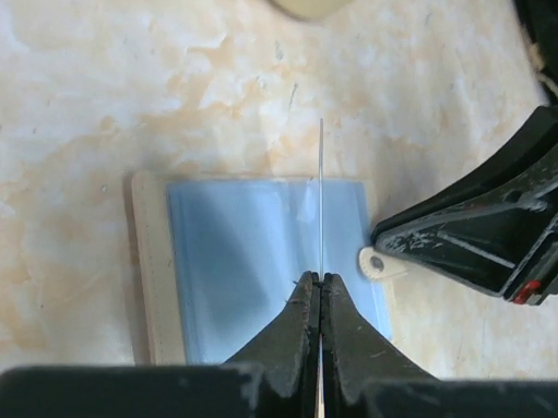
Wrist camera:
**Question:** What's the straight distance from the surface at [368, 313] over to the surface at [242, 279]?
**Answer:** Around 92 mm.

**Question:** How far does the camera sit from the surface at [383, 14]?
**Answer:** Around 338 mm.

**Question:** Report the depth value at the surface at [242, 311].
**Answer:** Around 210 mm.

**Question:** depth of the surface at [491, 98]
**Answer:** Around 446 mm.

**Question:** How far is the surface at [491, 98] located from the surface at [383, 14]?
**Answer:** Around 174 mm.

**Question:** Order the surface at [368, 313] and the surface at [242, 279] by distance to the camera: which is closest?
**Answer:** The surface at [242, 279].

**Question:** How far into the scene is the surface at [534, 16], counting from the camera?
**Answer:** Around 522 mm.

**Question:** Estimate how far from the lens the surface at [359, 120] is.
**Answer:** Around 299 mm.

